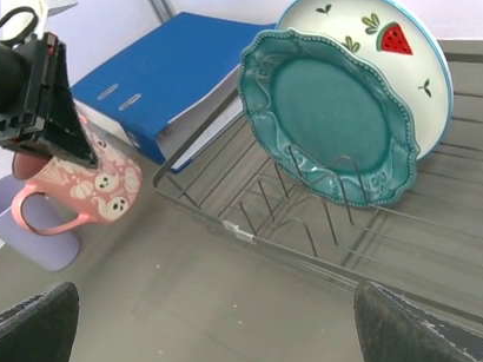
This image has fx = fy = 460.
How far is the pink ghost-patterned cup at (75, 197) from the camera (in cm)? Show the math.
Actual size ≈ 12.0 cm
Opposite edges: (45, 234), (116, 149)
Size in pixels = √((116 - 45)² + (234 - 149)²) = 111 px
Depth = focal length · actual size / size in pixels = 460 · 12.0 / 111 = 49.7 cm
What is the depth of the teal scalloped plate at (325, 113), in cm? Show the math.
Actual size ≈ 20.9 cm
Opposite edges: (242, 56), (413, 179)
Size in pixels = √((413 - 242)² + (179 - 56)²) = 211 px
Depth = focal length · actual size / size in pixels = 460 · 20.9 / 211 = 45.6 cm
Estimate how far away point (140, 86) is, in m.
0.76
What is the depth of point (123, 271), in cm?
60.2
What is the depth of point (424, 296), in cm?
42.4
